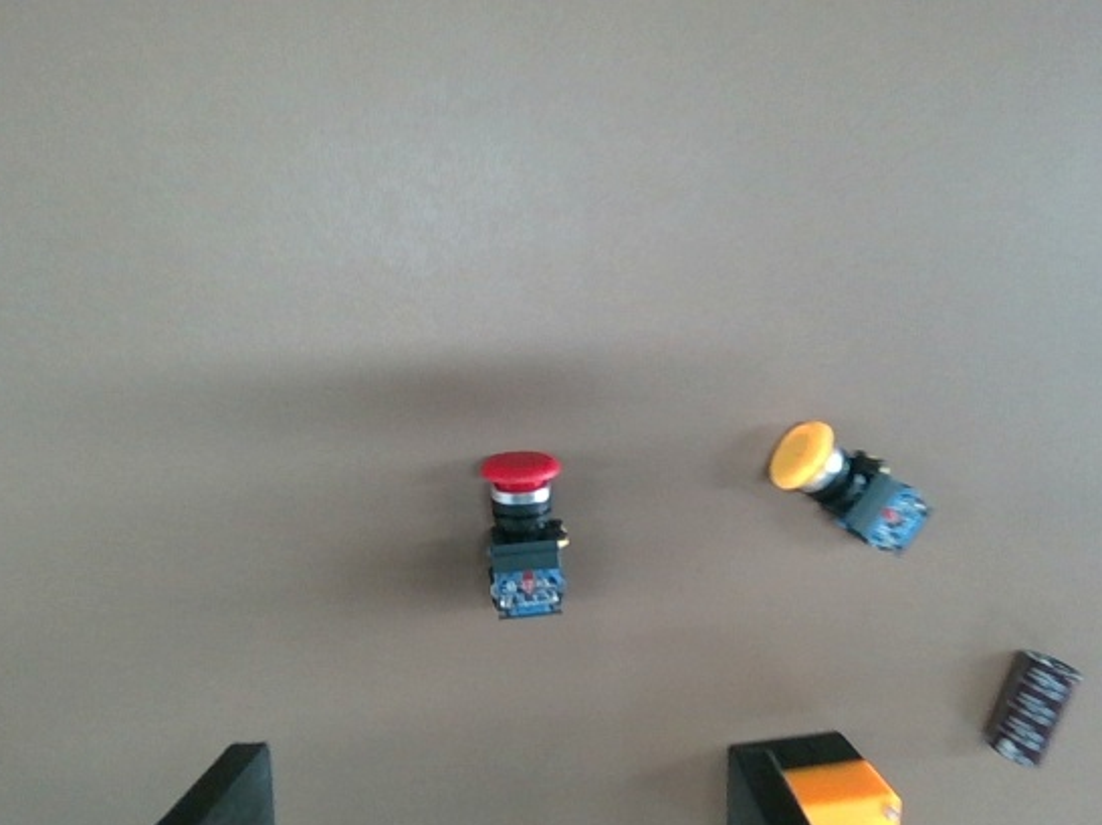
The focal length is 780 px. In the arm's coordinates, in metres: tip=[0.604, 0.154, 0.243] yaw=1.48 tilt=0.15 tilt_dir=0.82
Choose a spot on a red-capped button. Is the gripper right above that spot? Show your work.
Red-capped button: at (511, 470)
Going straight down, the gripper lands at: (477, 505)
Gap right in the image ≈ 0.016 m
Gap up in the image ≈ 0.023 m
Image right, in the arm's axes = (cos(yaw), sin(yaw)) = (cos(1.48), sin(1.48)) = (0.091, 0.996)
Image up, in the arm's axes = (-sin(yaw), cos(yaw)) = (-0.996, 0.091)
Move = gap right × image right + gap up × image up = 0.016 × (0.091, 0.996) + 0.023 × (-0.996, 0.091) = (-0.021, 0.018) m
New position = tip + move = (0.604, 0.154) + (-0.021, 0.018) = (0.583, 0.172) m
Distance to move = √((-0.021)² + 0.018²) = 0.028 m
Lined up (within 0.02 m)? 0.028 ≥ 0.02, so no
